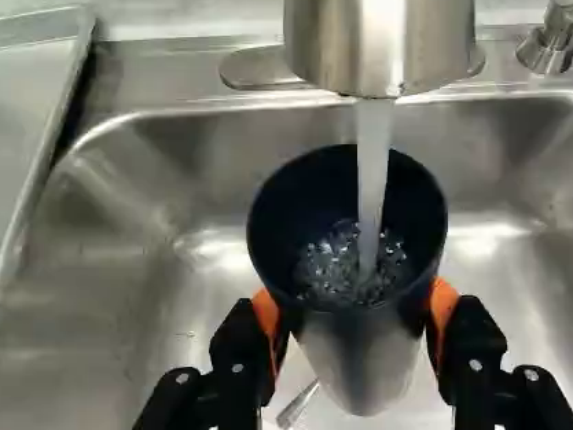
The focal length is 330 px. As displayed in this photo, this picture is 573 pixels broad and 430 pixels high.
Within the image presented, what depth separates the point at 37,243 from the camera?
0.29m

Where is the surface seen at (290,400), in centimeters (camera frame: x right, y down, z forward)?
(0.6, 22.0, 38.8)

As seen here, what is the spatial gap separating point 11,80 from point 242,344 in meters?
0.40

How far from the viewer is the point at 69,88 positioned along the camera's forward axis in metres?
0.34

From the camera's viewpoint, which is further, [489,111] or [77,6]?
[77,6]

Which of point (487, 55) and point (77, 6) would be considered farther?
point (77, 6)

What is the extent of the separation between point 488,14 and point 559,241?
28.3 centimetres

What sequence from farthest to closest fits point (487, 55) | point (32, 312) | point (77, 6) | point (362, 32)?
point (77, 6)
point (487, 55)
point (32, 312)
point (362, 32)

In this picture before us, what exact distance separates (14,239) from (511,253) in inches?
19.84

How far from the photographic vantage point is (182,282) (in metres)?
0.45

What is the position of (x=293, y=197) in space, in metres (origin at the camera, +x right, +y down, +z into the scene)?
(0.004, -0.008, 0.146)

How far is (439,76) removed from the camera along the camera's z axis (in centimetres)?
7.4

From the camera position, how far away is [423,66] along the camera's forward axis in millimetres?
72

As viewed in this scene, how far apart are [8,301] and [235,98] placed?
0.23 m

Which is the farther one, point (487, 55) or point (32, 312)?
point (487, 55)

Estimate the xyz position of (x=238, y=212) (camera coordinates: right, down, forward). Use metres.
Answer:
(-0.058, -0.003, 0.445)

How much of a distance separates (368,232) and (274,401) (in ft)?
1.10

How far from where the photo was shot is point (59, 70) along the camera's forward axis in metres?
0.37

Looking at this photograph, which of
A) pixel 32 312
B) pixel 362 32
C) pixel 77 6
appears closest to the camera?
pixel 362 32

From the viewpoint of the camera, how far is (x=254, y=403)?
0.11 meters

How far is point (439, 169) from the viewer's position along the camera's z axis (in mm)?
361

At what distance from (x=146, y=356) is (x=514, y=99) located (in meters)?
0.47

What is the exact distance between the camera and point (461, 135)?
0.32 metres
